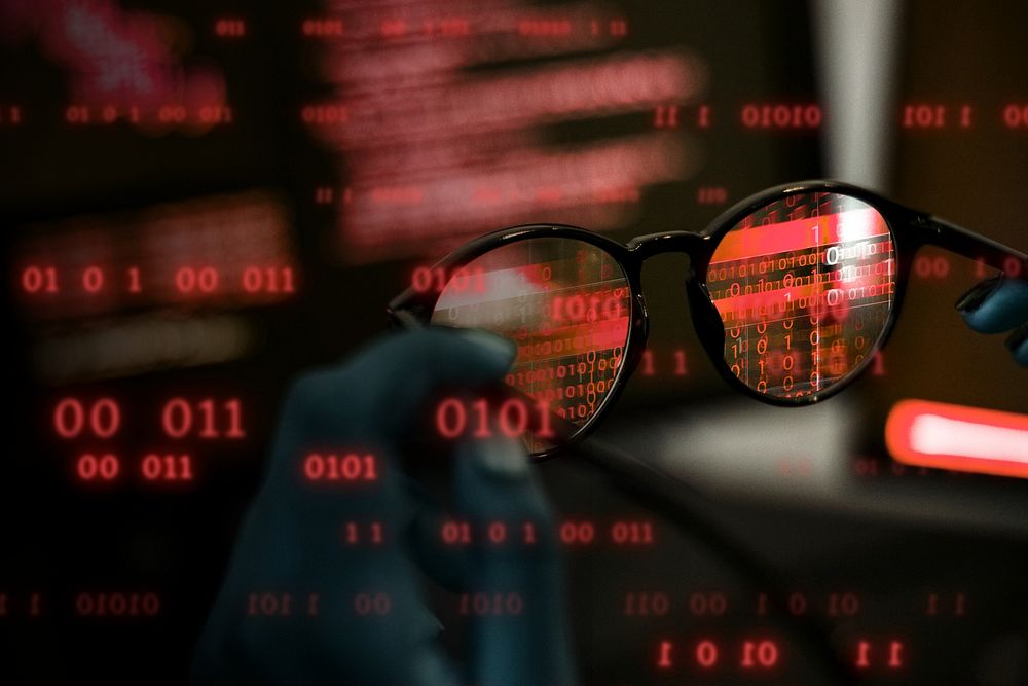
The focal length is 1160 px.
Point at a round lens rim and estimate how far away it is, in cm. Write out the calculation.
Location: (582, 237)
Edge pixels: (502, 228), (629, 376)
Size in pixels = √((629 - 502)² + (376 - 228)²) = 195 px
Real size ≈ 4.6 cm
Distance from the camera = focal length × real size / size in pixels = 1160 × 4.6 / 195 = 27.4 cm
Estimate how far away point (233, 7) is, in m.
0.275
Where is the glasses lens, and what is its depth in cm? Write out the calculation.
Location: (547, 322)
Edge pixels: (502, 246), (598, 408)
Size in pixels = √((598 - 502)² + (408 - 246)²) = 188 px
Real size ≈ 4.4 cm
Distance from the camera = focal length × real size / size in pixels = 1160 × 4.4 / 188 = 27.1 cm
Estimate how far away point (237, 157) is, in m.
0.276
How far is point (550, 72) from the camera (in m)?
0.283
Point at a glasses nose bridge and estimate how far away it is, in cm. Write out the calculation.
Location: (668, 244)
Edge pixels: (628, 247), (708, 239)
Size in pixels = √((708 - 628)² + (247 - 239)²) = 80 px
Real size ≈ 1.9 cm
Distance from the camera = focal length × real size / size in pixels = 1160 × 1.9 / 80 = 27.6 cm
